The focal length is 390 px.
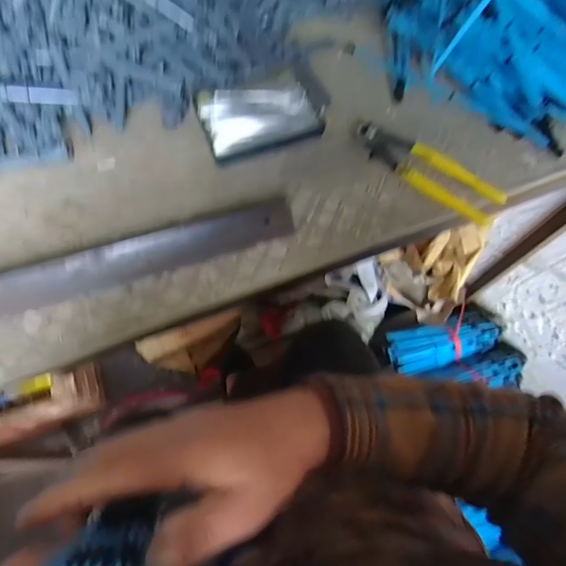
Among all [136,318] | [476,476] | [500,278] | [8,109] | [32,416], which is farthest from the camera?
[500,278]

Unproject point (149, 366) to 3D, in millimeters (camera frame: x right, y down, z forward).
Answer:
(-366, 229, 1060)

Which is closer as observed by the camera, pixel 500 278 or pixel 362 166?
pixel 362 166

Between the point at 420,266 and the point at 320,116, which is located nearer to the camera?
the point at 320,116

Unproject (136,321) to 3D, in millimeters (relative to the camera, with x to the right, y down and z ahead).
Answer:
(-131, 35, 348)

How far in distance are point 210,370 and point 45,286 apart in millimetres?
741

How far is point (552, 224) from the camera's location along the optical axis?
2.325ft

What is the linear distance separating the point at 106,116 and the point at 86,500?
1.269 ft

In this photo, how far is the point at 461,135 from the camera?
43.1 centimetres

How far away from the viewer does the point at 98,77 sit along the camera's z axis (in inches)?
16.17

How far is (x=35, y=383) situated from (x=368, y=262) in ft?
2.710

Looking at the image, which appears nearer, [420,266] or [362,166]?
[362,166]

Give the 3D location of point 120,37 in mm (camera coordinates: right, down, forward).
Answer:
(-175, -264, 417)

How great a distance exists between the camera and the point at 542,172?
42.7 cm

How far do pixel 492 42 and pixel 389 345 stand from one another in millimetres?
647

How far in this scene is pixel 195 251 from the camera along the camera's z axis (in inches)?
14.29

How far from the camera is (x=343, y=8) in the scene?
49.8 cm

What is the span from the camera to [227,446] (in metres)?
0.196

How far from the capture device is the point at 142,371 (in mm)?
1060

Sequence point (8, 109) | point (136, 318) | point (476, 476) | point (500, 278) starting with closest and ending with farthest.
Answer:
point (476, 476) < point (136, 318) < point (8, 109) < point (500, 278)

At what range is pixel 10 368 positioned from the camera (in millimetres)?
326

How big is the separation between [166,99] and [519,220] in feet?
2.351

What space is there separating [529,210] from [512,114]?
402mm
